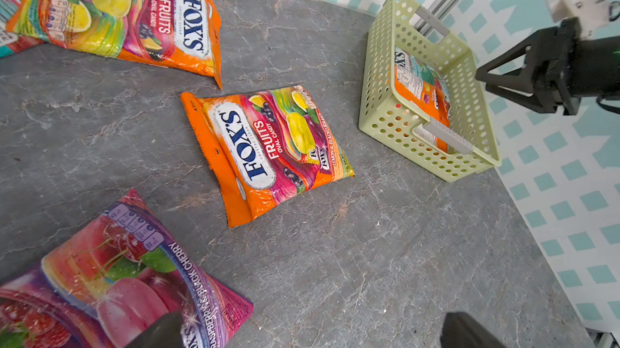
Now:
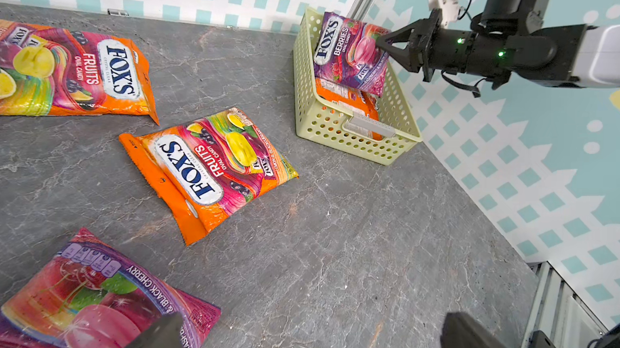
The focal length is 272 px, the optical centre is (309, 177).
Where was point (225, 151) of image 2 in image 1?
[284, 132]
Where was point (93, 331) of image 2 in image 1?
[125, 306]
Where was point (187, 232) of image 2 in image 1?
[232, 213]
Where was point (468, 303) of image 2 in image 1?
out of view
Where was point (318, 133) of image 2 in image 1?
[383, 131]
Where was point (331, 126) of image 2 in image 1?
[400, 127]
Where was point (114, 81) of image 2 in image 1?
[185, 33]
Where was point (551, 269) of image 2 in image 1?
[613, 343]
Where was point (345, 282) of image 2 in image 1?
[385, 306]
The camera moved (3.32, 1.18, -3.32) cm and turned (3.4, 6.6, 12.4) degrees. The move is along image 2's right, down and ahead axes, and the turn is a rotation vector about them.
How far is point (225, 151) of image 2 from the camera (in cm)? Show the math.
Same point in image 1: (284, 132)
Lens distortion: small
Without the rotation = (284, 132) rotated by (-3.4, -6.6, -12.4) degrees = (245, 158)
Shift in x = 245 - 225 = 20 px
Pixels from centre = 245 - 309 = -64 px
Depth = (focal length * move right - pixels from centre * move ahead) / shift = (272 * 3.32 - (-64) * (-3.32)) / 20 = (903.04 - 212.48) / 20 = 690.56 / 20 = 34.5 cm
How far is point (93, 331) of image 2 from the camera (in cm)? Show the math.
Same point in image 1: (125, 306)
Lens distortion: small, but non-square pixels can throw off triangulation
Depth by eye ~ 18.3 cm
